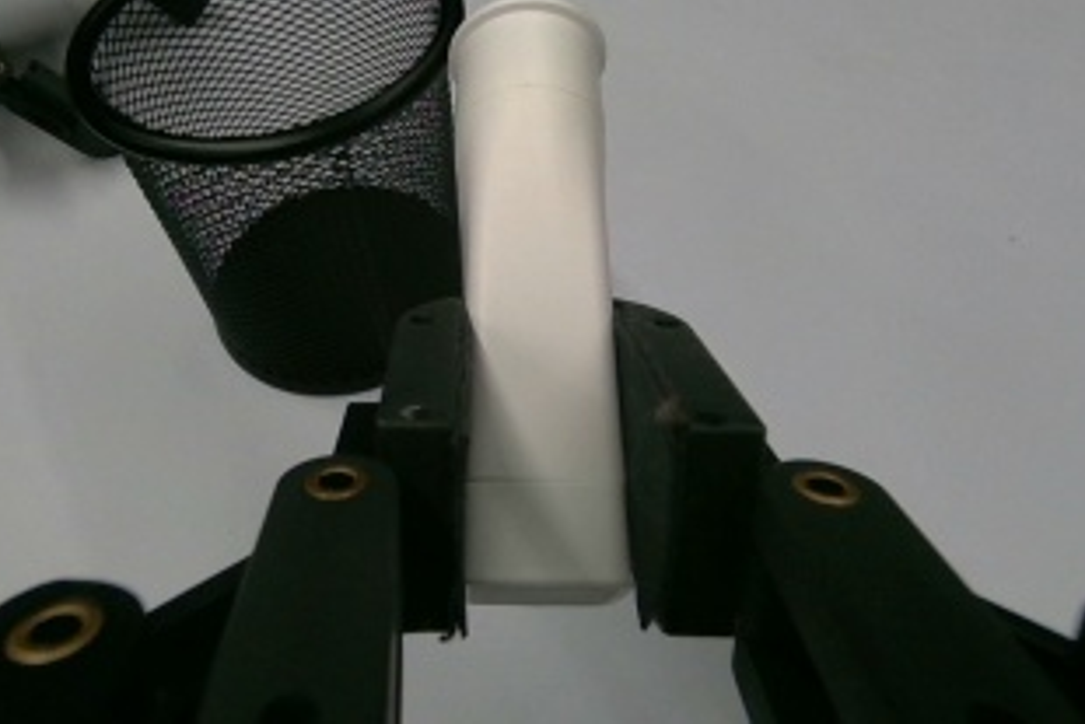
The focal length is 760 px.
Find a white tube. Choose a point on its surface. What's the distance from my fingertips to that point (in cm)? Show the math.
Where the fingertips would meet: pixel (520, 348), depth ≈ 11.2 cm
White tube: pixel (547, 508), depth ≈ 8.4 cm
Ahead = object depth − fingertip depth = 8.4 − 11.2 = -2.8 cm
Right of the fingertips ≈ 0.1 cm
Down from the fingertips ≈ 1.6 cm
Distance = √(ahead² + right² + down²) = √((-2.8)² + 0.1² + 1.6²) = 3.2 cm
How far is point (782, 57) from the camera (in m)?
0.31
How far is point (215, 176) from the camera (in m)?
0.15
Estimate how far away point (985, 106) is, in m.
0.28
